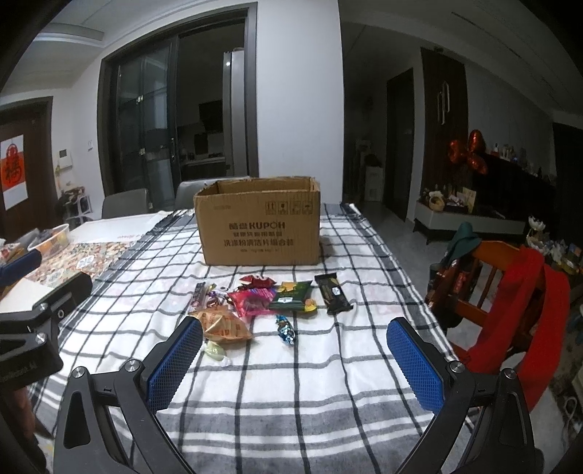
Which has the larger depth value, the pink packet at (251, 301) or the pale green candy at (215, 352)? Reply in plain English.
Farther: the pink packet
